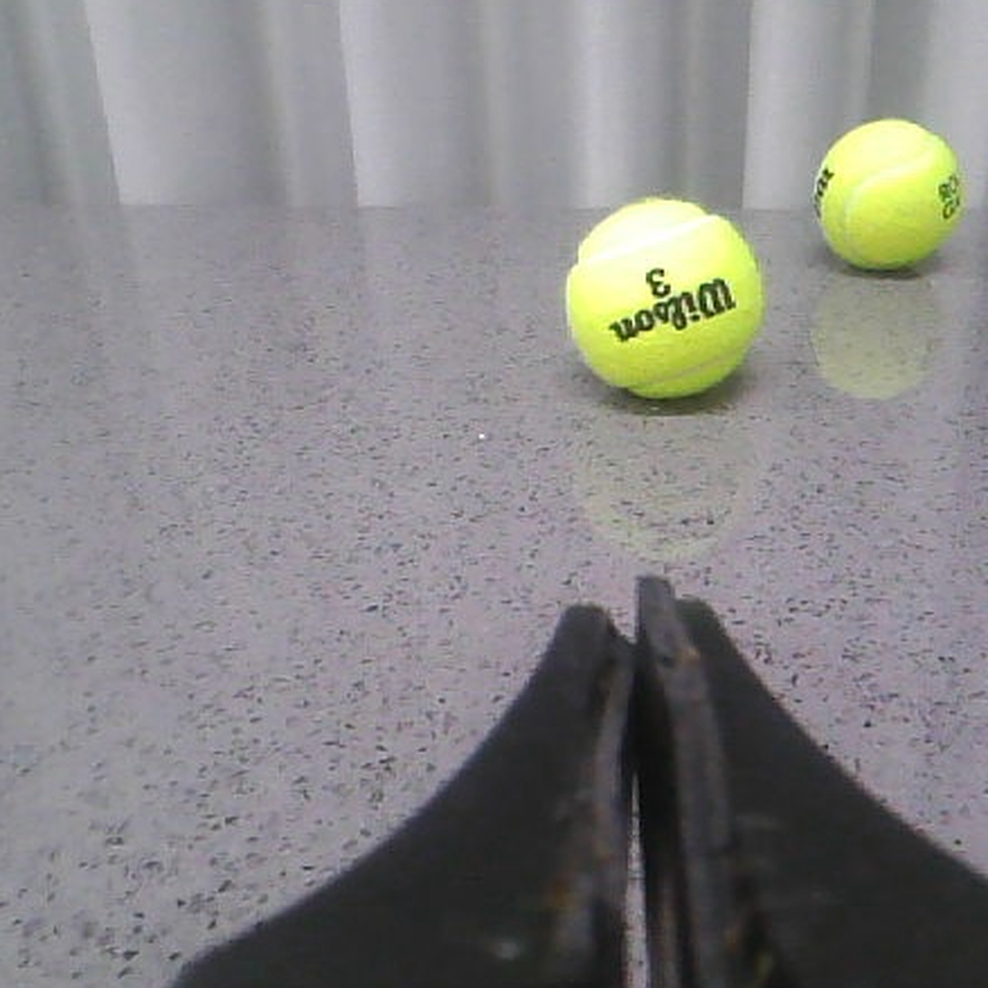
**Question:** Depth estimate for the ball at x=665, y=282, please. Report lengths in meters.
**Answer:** I'd estimate 0.356 m.

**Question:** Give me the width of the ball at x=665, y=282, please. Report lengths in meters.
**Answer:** Roughly 0.066 m.

